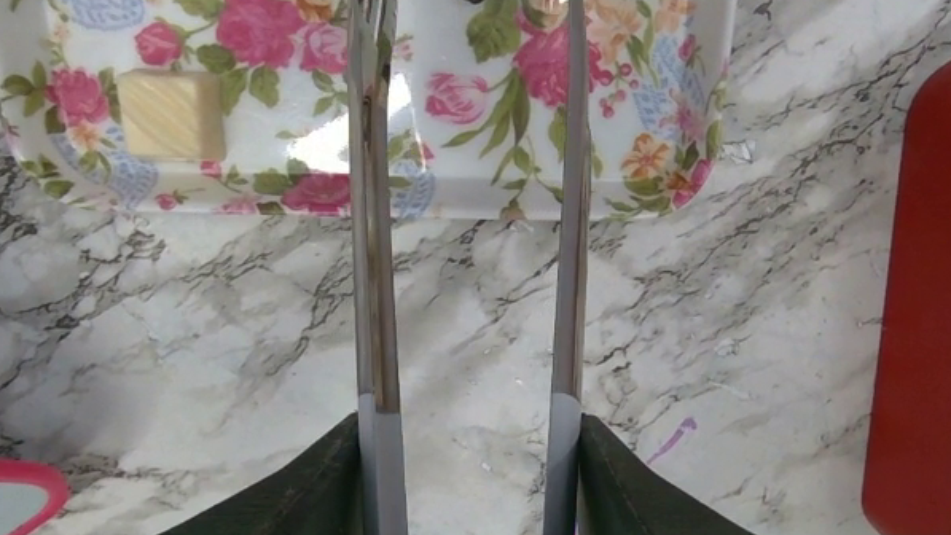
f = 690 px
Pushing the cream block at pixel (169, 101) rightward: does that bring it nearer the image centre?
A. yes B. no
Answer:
A. yes
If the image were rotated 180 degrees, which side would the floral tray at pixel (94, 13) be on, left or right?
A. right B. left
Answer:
A. right
